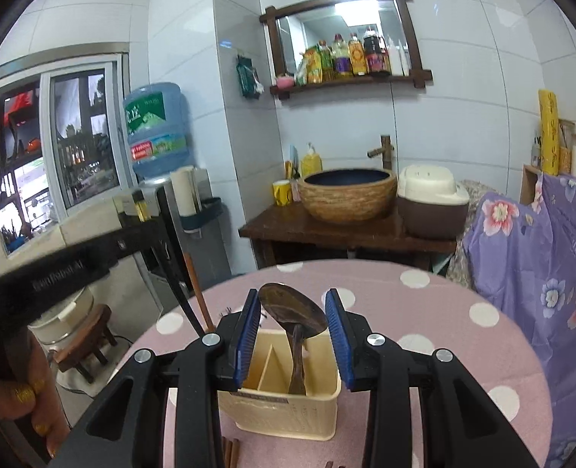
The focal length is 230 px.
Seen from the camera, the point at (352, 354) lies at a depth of 71 mm.
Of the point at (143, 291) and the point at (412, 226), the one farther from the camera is the point at (143, 291).
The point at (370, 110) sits 914 mm from the camera.
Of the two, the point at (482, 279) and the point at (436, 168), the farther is the point at (436, 168).
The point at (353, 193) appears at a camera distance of 700 mm.
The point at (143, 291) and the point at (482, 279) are 1397 mm apart.
